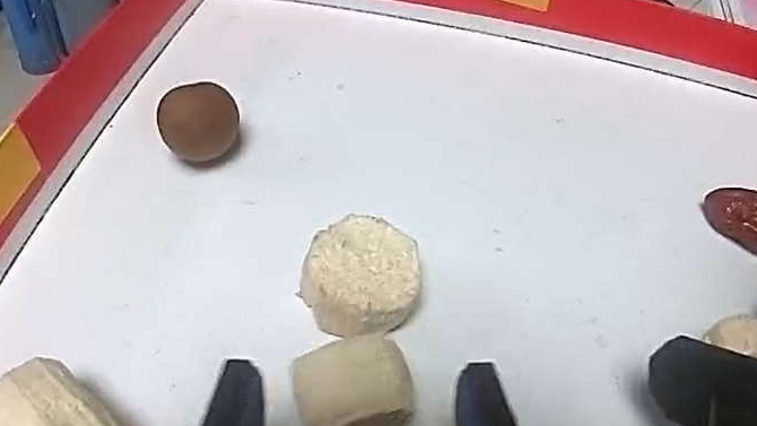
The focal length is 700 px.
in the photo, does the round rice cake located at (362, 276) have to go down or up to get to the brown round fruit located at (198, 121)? up
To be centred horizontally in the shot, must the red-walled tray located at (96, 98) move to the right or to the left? right
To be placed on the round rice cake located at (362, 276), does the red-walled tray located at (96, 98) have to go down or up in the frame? down
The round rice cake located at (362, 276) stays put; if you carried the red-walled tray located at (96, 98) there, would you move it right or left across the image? right
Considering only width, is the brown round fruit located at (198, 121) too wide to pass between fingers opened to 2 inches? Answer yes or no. no
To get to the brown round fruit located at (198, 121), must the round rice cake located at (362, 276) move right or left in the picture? left
